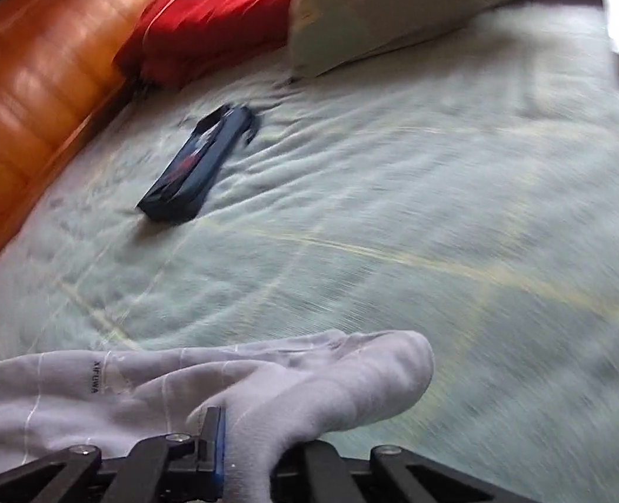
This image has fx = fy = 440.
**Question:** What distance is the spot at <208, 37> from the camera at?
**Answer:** approximately 0.830 m

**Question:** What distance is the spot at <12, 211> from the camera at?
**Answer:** approximately 0.958 m

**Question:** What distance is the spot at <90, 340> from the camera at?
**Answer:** approximately 0.416 m

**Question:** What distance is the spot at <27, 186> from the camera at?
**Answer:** approximately 0.994 m

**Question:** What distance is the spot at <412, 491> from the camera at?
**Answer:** approximately 0.069 m

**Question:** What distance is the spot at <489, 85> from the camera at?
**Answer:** approximately 0.390 m

